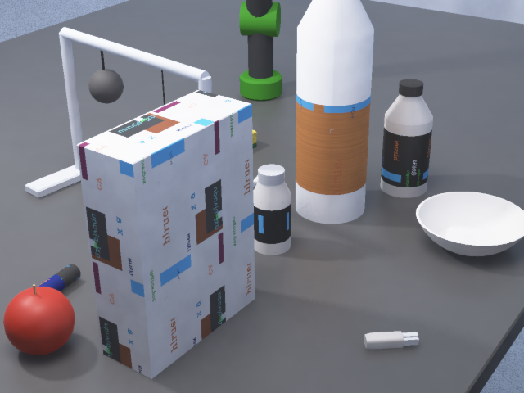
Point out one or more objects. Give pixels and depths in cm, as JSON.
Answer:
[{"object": "bottle", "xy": [407, 142], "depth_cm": 106.8}]

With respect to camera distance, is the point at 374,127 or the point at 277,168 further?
the point at 374,127

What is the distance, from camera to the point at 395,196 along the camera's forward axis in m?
1.107

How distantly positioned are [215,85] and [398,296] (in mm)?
687

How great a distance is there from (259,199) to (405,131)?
228 mm

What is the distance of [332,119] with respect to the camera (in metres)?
0.981

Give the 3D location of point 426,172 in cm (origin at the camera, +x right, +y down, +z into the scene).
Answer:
(21.4, -3.1, 110.3)

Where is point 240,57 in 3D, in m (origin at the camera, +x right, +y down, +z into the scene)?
(-0.041, -0.263, 1.614)

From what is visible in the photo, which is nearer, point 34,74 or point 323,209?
point 323,209

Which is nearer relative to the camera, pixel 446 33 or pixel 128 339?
pixel 128 339

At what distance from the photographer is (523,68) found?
154.6 centimetres

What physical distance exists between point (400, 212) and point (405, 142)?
0.088 metres

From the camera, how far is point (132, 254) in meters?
0.733

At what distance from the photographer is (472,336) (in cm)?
84.3

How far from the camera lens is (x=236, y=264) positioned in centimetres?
85.4

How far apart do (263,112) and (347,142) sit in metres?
0.391

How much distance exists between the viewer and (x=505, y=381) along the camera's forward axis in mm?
2220

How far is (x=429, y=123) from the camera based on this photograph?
1066 mm
